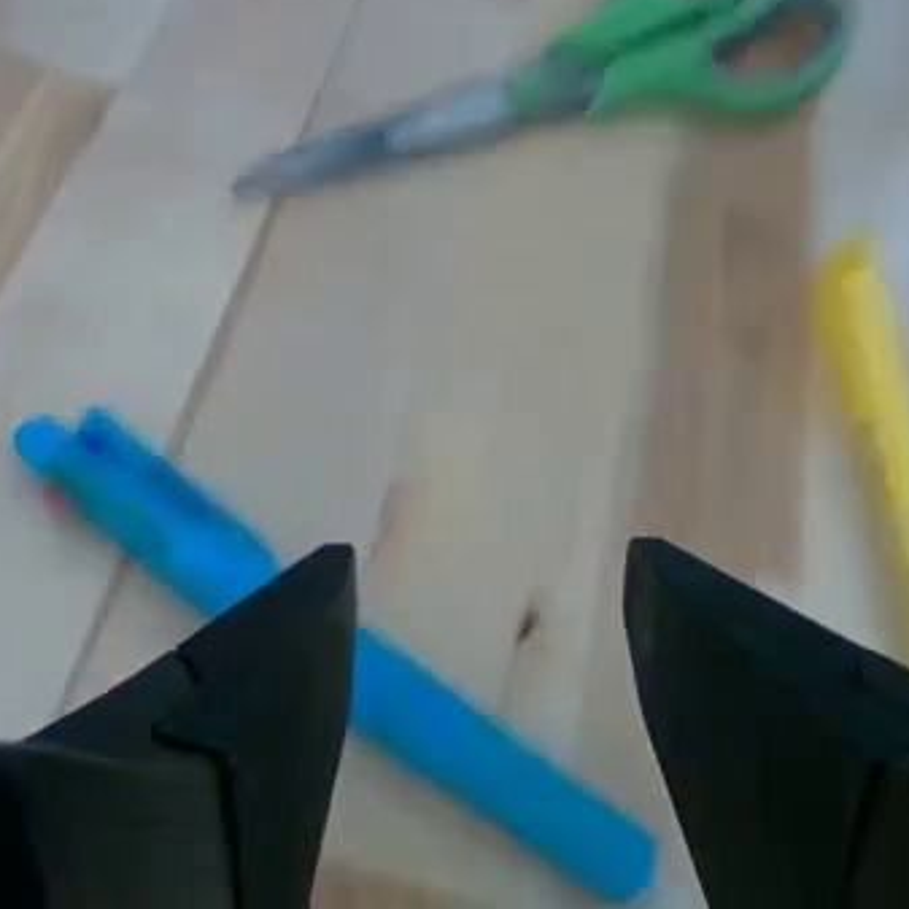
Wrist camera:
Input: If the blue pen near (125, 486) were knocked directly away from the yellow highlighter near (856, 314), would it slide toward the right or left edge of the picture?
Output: left
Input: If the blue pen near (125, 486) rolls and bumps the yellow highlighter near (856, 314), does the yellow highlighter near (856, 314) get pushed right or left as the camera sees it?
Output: right
